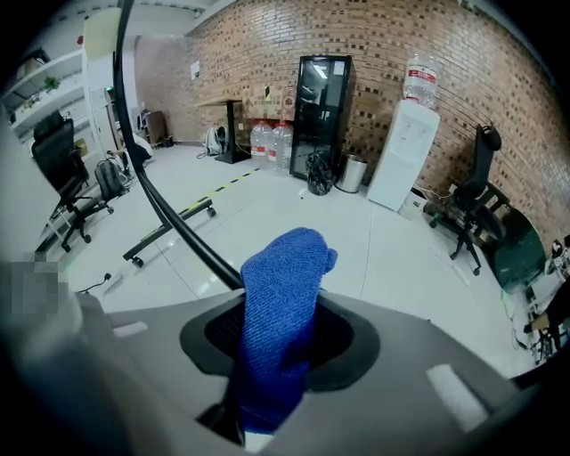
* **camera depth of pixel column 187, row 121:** 79 inches
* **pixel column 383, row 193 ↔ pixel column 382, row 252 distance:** 22 inches
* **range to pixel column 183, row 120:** 80 inches
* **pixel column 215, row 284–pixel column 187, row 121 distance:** 129 inches
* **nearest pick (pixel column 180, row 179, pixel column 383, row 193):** Pixel column 383, row 193
